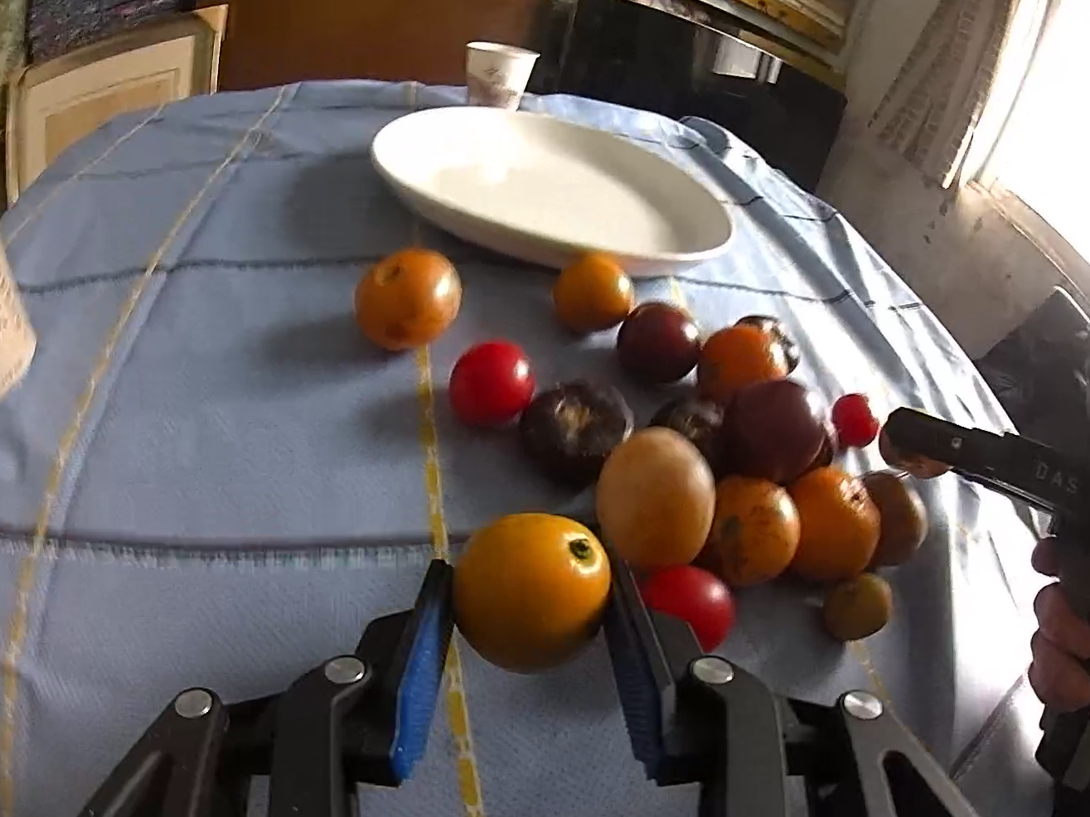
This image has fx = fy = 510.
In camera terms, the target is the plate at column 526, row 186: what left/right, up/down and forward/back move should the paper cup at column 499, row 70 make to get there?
Right by 27 millimeters, then down by 182 millimeters, then back by 59 millimeters.

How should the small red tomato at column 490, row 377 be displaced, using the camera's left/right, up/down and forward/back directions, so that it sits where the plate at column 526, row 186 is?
Right by 13 millimeters, then up by 173 millimeters, then forward by 165 millimeters.

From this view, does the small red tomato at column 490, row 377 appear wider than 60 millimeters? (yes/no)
No.

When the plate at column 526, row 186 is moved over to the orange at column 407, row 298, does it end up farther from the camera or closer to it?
Closer.

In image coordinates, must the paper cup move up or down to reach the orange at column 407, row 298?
Down.

